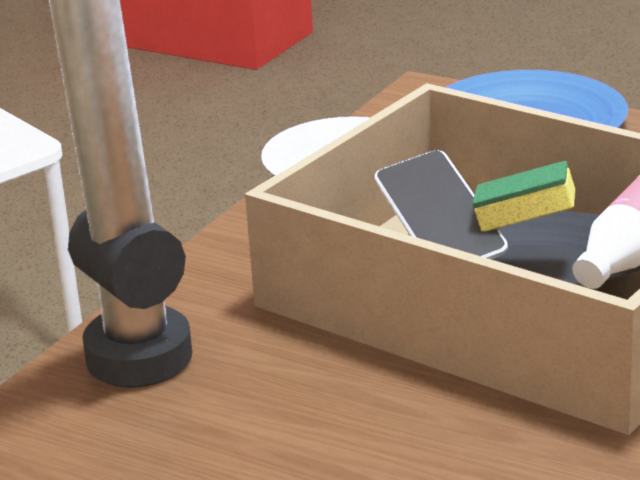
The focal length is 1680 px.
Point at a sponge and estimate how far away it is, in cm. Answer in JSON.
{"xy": [524, 196], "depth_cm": 152.0}
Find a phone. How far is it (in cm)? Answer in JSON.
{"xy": [437, 205], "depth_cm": 157.0}
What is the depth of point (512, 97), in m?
2.000
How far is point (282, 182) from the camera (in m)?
1.579
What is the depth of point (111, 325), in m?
1.494
